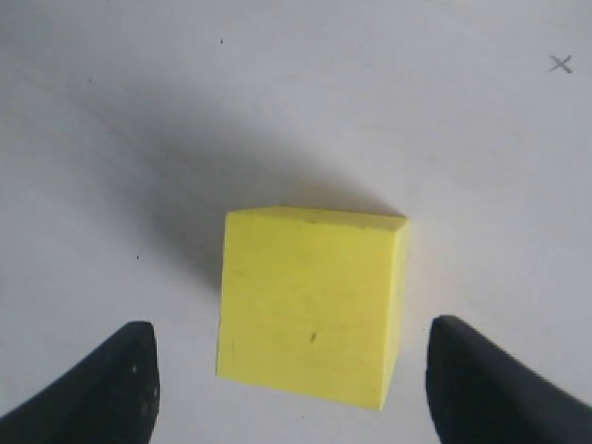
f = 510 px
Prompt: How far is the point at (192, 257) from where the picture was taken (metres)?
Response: About 0.255 m.

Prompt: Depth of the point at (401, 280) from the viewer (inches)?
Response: About 7.8 in.

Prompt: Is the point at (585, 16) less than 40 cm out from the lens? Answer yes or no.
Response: Yes.

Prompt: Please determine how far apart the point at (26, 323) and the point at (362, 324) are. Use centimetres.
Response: About 20.8 cm.

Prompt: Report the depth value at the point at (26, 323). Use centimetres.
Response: About 28.6 cm.

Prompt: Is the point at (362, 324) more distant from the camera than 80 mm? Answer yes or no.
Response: Yes.

